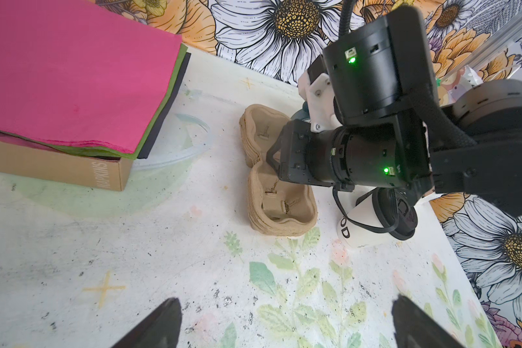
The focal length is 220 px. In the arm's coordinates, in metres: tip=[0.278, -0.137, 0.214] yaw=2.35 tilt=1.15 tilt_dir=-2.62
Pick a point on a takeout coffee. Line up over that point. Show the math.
Takeout coffee: pixel (370, 237)
Spot straight below the gripper: (193, 337)
Offset right in the image ≈ 0.235 m
Offset up in the image ≈ 0.129 m
Image right, in the arm's axes = (cos(yaw), sin(yaw)) = (cos(2.35), sin(2.35)) = (-0.703, 0.711)
Image up, in the arm's axes = (-sin(yaw), cos(yaw)) = (-0.711, -0.703)
Move = offset right × image right + offset up × image up = 0.235 × (-0.703, 0.711) + 0.129 × (-0.711, -0.703) = (-0.257, 0.076) m
Target = tip + move = (0.278, -0.137) + (-0.257, 0.076) = (0.021, -0.061) m
Length of the move = √((-0.257)² + 0.076²) = 0.268 m
Already lined up (within 0.02 m)? 0.268 ≥ 0.02, so no
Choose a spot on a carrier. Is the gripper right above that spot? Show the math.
Carrier: pixel (280, 204)
Spot straight below the gripper: (193, 337)
Offset right in the image ≈ 0.089 m
Offset up in the image ≈ 0.167 m
Image right, in the arm's axes = (cos(yaw), sin(yaw)) = (cos(2.35), sin(2.35)) = (-0.703, 0.711)
Image up, in the arm's axes = (-sin(yaw), cos(yaw)) = (-0.711, -0.703)
Move = offset right × image right + offset up × image up = 0.089 × (-0.703, 0.711) + 0.167 × (-0.711, -0.703) = (-0.181, -0.054) m
Target = tip + move = (0.278, -0.137) + (-0.181, -0.054) = (0.097, -0.191) m
Length of the move = √((-0.181)² + (-0.054)²) = 0.189 m
Lined up (within 0.02 m)? 0.189 ≥ 0.02, so no
